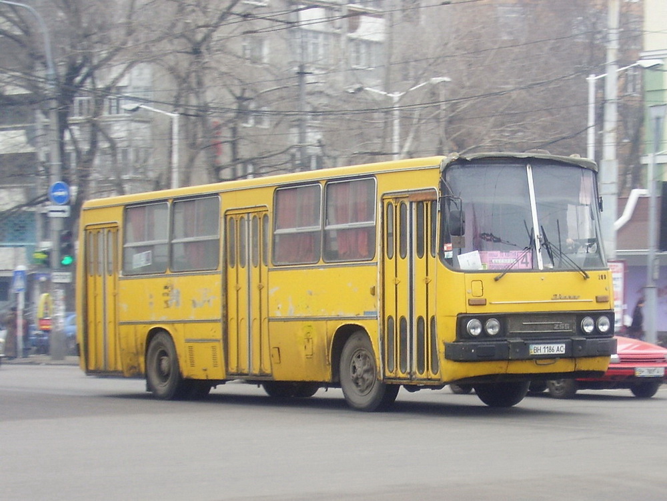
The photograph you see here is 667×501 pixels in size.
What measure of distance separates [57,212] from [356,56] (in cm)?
2436

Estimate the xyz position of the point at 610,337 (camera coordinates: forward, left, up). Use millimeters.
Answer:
(14180, -3190, -994)

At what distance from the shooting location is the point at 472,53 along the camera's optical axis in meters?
40.5

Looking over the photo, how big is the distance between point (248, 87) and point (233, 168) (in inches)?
103

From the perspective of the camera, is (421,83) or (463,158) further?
(421,83)

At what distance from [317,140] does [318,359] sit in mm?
24452

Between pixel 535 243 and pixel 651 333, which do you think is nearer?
pixel 535 243

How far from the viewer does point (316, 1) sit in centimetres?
4816

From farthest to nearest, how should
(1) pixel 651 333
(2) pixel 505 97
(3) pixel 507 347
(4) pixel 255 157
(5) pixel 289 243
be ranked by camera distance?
(2) pixel 505 97
(4) pixel 255 157
(1) pixel 651 333
(5) pixel 289 243
(3) pixel 507 347

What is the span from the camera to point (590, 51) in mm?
50969

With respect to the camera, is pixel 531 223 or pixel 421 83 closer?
pixel 531 223

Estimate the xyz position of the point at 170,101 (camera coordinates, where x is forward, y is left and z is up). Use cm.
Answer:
(4294, 568, 517)

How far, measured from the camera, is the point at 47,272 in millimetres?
38531

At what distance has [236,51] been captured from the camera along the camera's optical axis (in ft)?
132

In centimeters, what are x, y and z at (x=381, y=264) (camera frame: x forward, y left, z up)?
(1435, -56, -17)

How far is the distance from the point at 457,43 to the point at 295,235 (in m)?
29.6

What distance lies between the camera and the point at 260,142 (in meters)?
40.1

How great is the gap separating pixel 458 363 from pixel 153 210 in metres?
6.71

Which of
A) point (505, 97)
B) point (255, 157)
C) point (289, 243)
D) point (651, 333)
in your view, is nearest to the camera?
point (289, 243)

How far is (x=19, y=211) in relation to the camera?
4053 cm

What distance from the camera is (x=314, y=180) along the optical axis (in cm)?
1551

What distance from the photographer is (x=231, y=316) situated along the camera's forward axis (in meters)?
16.7

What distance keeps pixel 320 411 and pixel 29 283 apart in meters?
39.9
